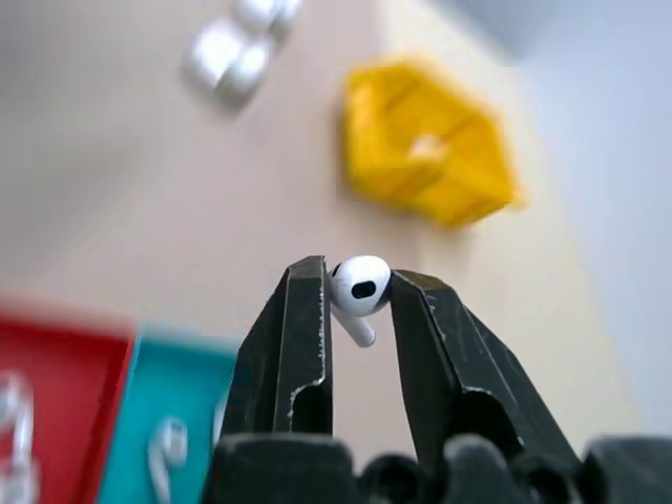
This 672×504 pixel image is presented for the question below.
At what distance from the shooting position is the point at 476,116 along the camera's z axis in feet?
1.386

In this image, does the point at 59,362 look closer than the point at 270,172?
Yes

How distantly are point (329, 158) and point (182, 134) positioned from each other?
125 millimetres

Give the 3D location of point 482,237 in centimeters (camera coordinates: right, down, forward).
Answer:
(17.0, -1.5, 46.0)

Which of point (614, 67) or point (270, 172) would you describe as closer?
point (270, 172)

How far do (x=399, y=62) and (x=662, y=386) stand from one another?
50.8cm

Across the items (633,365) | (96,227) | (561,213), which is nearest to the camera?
(96,227)

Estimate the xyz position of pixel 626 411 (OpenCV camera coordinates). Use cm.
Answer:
(38.2, 20.5, 52.5)

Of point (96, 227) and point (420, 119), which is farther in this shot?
point (420, 119)

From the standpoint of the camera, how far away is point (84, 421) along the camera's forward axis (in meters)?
0.182

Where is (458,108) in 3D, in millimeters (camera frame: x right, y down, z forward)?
(128, -143, 411)

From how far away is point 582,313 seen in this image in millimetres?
556

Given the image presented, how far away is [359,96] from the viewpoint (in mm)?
358

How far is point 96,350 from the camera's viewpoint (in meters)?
0.194

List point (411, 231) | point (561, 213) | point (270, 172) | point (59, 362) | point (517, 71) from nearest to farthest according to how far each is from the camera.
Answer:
point (59, 362) → point (270, 172) → point (411, 231) → point (561, 213) → point (517, 71)

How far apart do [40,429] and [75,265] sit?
0.077 m

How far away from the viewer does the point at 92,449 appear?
7.00 inches

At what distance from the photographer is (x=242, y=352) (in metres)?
0.068

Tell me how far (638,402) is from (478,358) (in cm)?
61.6

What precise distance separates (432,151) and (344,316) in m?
0.364

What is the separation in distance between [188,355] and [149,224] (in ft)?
0.261

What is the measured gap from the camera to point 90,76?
9.84 inches

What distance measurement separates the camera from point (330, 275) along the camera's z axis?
101mm
